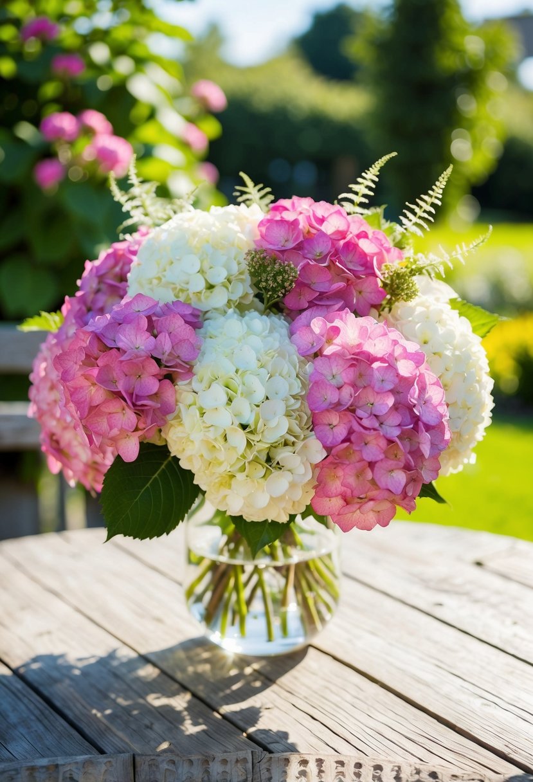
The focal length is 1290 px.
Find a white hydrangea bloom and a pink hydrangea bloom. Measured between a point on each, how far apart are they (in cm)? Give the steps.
White hydrangea bloom: pixel (247, 419), depth ≈ 106.5 cm
Pink hydrangea bloom: pixel (371, 417), depth ≈ 103.6 cm
Gap across the image ≈ 9.9 cm
Depth gap = 106.5 - 103.6 = 2.9 cm
Straight-line distance = √(gap across the image² + depth gap²) = √(9.9² + 2.9²) = 10.3 cm
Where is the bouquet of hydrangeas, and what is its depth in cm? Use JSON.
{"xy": [264, 379], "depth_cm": 106.7}
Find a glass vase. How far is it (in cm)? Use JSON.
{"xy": [261, 585], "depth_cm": 129.4}
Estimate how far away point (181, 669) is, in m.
1.298
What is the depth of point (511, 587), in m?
1.472
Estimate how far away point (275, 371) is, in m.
1.074
